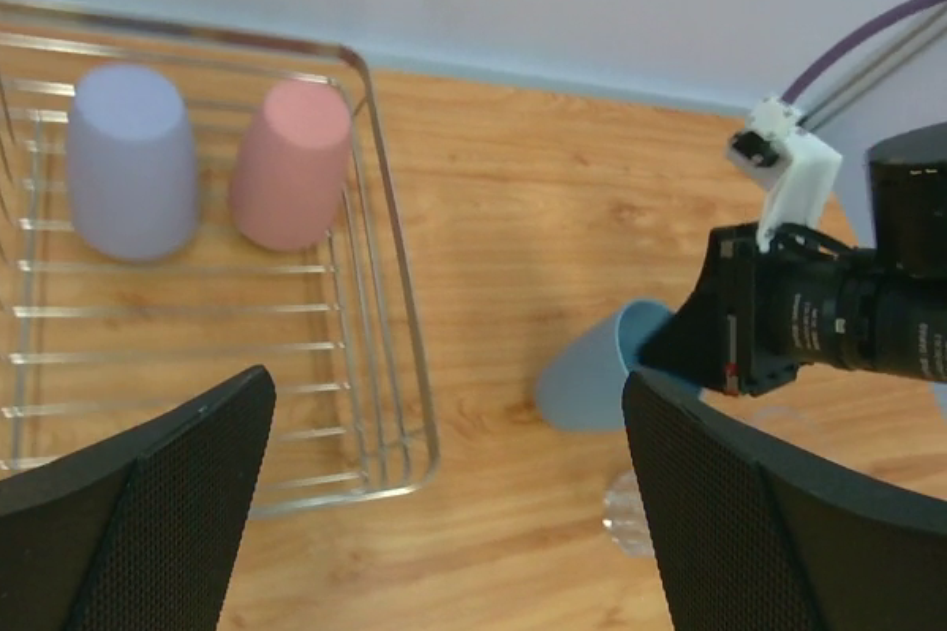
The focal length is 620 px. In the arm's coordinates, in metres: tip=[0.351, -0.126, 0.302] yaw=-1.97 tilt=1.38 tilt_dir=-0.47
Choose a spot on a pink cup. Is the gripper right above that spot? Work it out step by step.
Pink cup: at (288, 181)
Going straight down, the gripper lands at: (282, 535)
Gap right in the picture ≈ -0.037 m
Gap up in the picture ≈ 0.187 m
Picture right, in the arm's axes = (cos(yaw), sin(yaw)) = (cos(-1.97), sin(-1.97)) = (-0.389, -0.921)
Picture up, in the arm's axes = (-sin(yaw), cos(yaw)) = (0.921, -0.389)
Move = gap right × picture right + gap up × picture up = -0.037 × (-0.389, -0.921) + 0.187 × (0.921, -0.389) = (0.187, -0.039) m
Goal = tip + move = (0.351, -0.126) + (0.187, -0.039) = (0.538, -0.165) m
Distance to move = √(0.187² + (-0.039)²) = 0.191 m
Lined up (within 0.02 m)? 0.191 ≥ 0.02, so no
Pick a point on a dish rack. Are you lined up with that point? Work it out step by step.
Dish rack: at (67, 347)
Going straight down, the gripper lands at: (282, 535)
Gap right in the picture ≈ -0.148 m
Gap up in the picture ≈ 0.101 m
Picture right, in the arm's axes = (cos(yaw), sin(yaw)) = (cos(-1.97), sin(-1.97)) = (-0.389, -0.921)
Picture up, in the arm's axes = (-sin(yaw), cos(yaw)) = (0.921, -0.389)
Move = gap right × picture right + gap up × picture up = -0.148 × (-0.389, -0.921) + 0.101 × (0.921, -0.389) = (0.151, 0.097) m
Goal = tip + move = (0.351, -0.126) + (0.151, 0.097) = (0.502, -0.029) m
Distance to move = √(0.151² + 0.097²) = 0.179 m
Lined up (within 0.02 m)? 0.179 ≥ 0.02, so no
